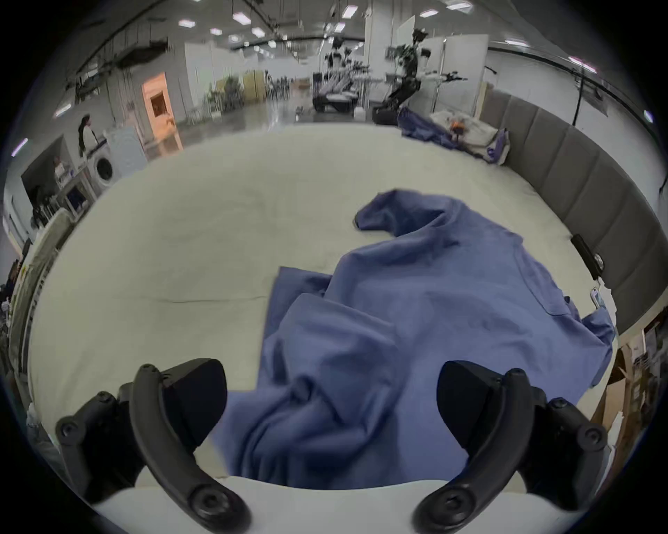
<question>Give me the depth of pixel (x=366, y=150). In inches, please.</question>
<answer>15 inches</answer>
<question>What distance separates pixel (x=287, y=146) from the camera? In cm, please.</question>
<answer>36 centimetres</answer>
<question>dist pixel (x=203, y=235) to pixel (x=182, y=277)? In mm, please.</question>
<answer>60 millimetres</answer>
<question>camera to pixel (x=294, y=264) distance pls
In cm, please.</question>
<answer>19 centimetres</answer>
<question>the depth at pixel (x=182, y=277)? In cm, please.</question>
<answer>17 centimetres</answer>
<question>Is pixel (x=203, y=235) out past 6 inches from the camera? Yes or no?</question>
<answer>yes</answer>
